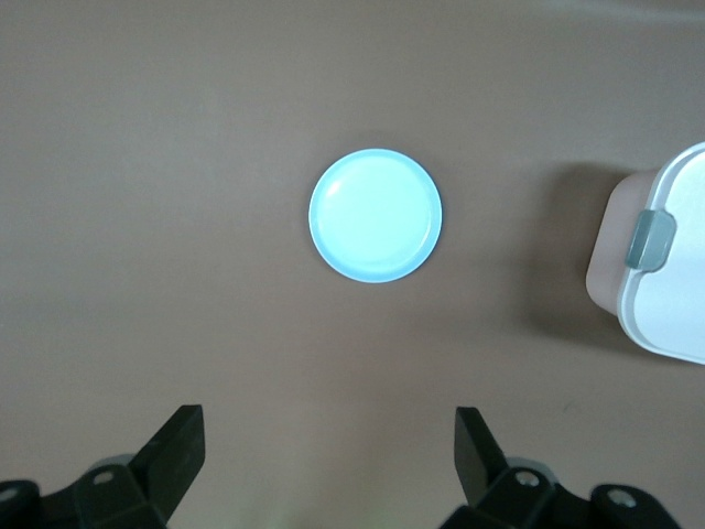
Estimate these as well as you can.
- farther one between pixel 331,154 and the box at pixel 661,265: Pixel 331,154
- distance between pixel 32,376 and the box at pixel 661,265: 89.1 cm
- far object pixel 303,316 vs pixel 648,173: Pixel 303,316
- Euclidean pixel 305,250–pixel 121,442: 43.8 cm
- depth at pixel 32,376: 67.5 cm
